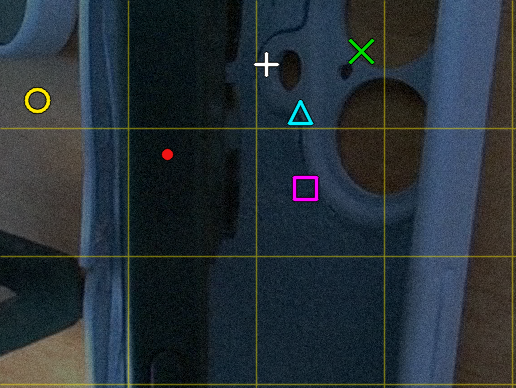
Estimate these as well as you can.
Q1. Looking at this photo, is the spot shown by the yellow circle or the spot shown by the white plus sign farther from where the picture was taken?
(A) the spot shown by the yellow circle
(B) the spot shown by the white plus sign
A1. A

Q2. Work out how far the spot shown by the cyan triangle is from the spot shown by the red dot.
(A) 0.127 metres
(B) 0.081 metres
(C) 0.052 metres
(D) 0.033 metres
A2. C

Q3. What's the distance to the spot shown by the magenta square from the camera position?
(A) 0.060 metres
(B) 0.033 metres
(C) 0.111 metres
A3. C

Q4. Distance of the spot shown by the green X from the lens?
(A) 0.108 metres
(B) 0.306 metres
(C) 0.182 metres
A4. A

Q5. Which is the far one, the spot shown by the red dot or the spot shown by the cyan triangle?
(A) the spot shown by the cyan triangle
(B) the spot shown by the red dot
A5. A

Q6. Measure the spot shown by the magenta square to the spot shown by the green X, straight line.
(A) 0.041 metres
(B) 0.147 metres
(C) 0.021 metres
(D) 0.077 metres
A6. C

